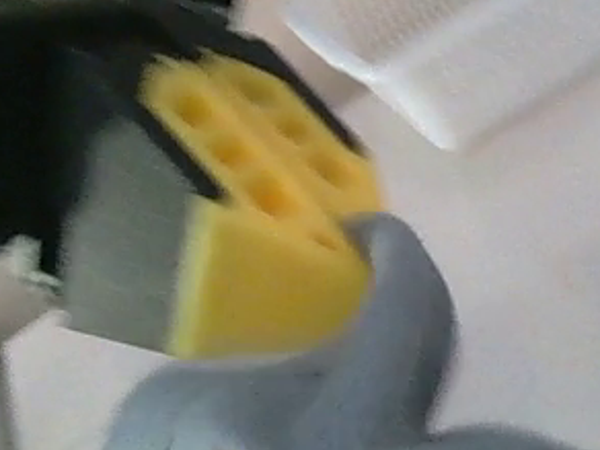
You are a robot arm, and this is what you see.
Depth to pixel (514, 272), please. 48.2 centimetres, roughly.
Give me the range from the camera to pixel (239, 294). Approximately 14.5 centimetres.
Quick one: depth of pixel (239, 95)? Its depth is about 16.5 centimetres.
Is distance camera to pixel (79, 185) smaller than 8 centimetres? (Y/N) N
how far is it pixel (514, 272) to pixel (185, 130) Roughly 36.7 centimetres in a straight line.
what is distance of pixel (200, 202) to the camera The depth is 13.9 centimetres.
